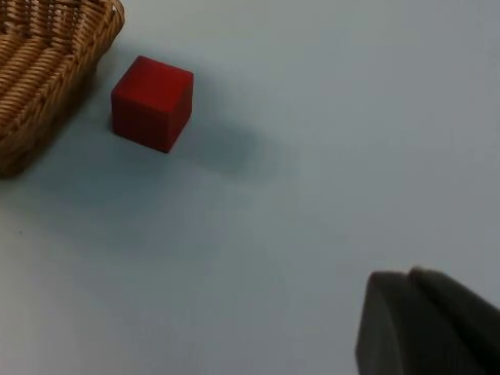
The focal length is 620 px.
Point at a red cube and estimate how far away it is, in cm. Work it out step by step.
Position in the image: (152, 102)
Edge pixels: (138, 143), (164, 63)
Size in the image = sqrt((164 - 138)^2 + (143 - 63)^2) = 84 px
Physical size ≈ 6.8 cm
Distance from the camera = focal length * physical size / size in the image = 620 * 6.8 / 84 = 50.2 cm
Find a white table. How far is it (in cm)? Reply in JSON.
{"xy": [305, 87], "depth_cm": 55.8}
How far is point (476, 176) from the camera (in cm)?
49.4
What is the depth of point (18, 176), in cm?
48.9
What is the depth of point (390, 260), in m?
0.44
